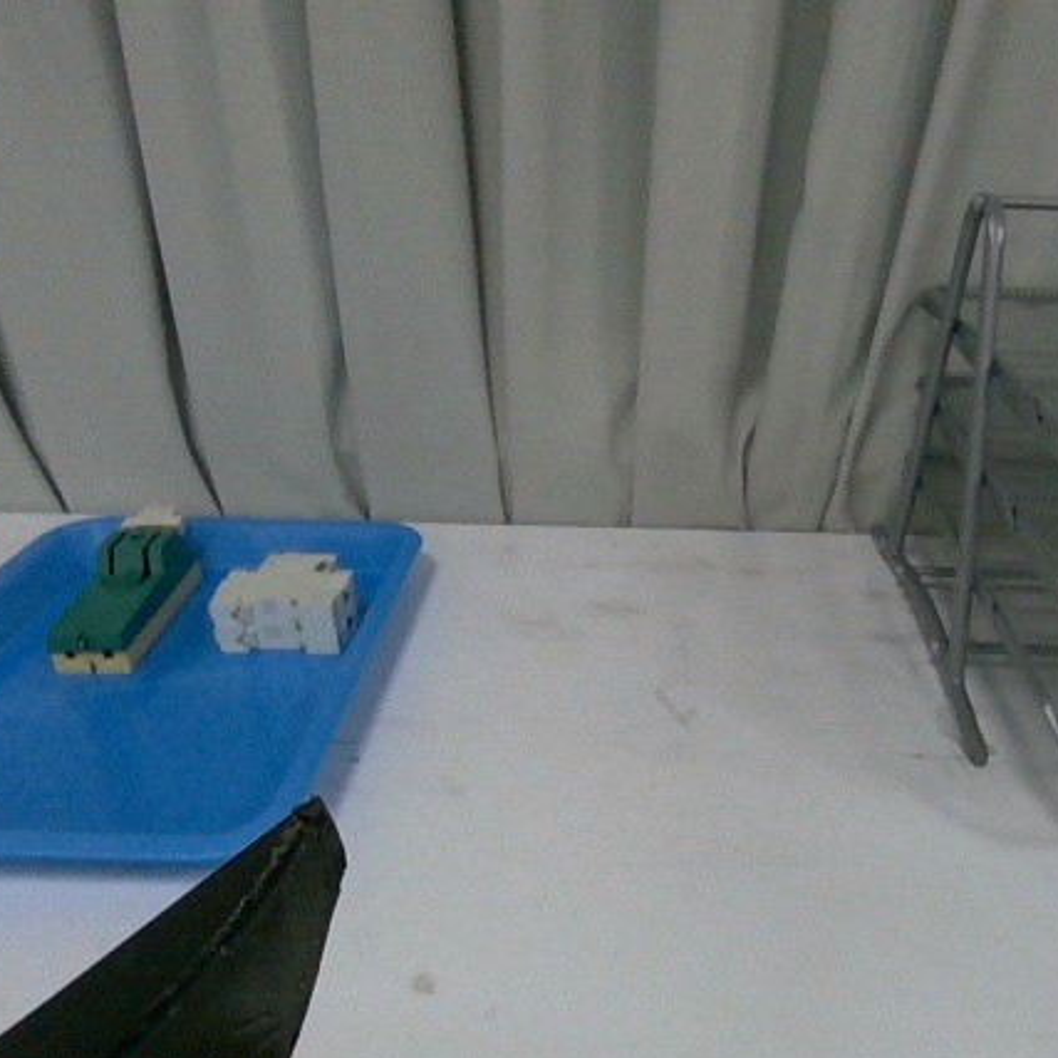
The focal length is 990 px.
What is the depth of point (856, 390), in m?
0.69
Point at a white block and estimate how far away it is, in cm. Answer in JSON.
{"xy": [283, 608], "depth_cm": 61.5}
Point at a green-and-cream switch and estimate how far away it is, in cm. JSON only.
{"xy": [120, 598], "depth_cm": 63.0}
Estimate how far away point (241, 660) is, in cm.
61.1
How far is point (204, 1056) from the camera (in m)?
0.08
